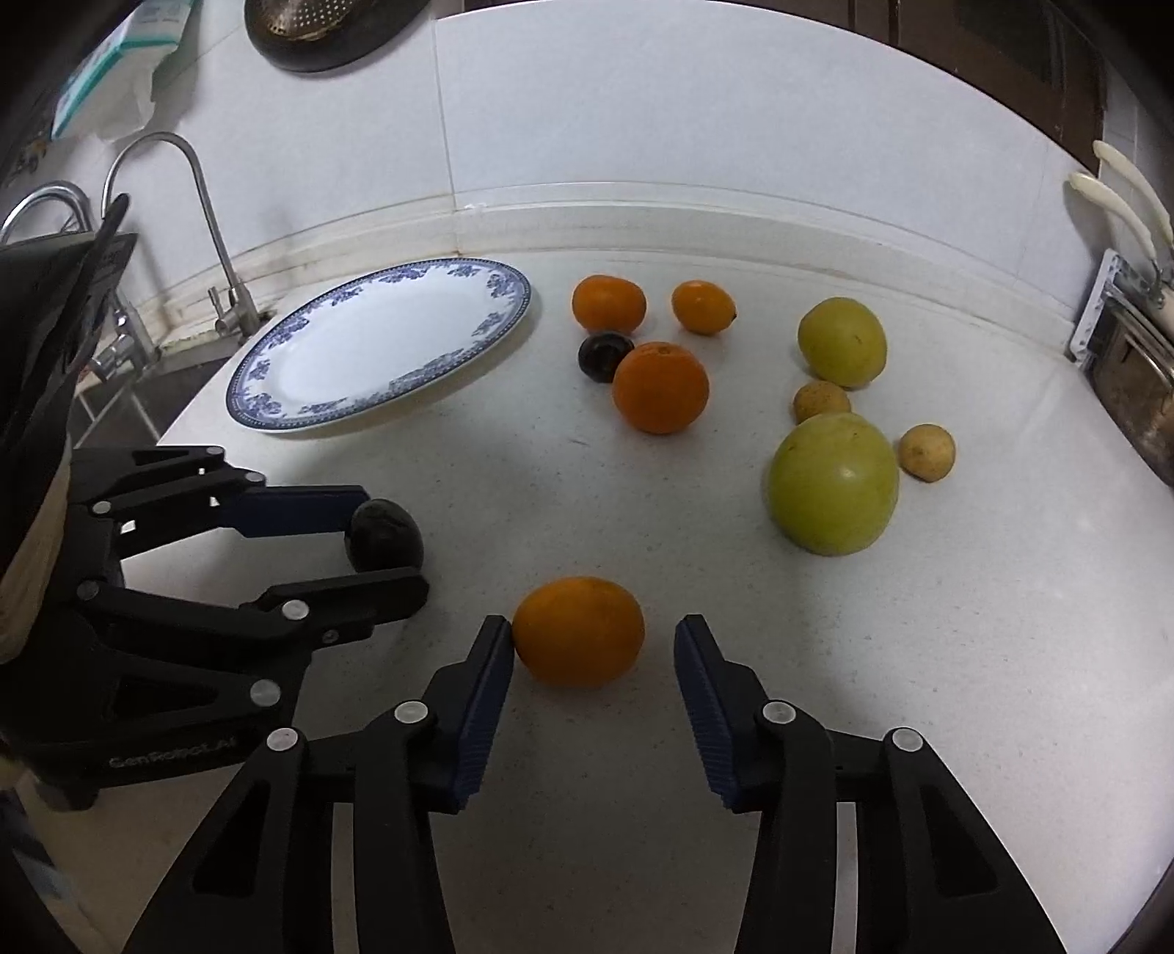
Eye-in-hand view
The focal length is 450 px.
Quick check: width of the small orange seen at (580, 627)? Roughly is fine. about 32 millimeters
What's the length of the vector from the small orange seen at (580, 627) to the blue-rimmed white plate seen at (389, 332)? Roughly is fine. about 246 millimeters
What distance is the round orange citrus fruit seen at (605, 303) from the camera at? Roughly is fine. about 219 millimeters
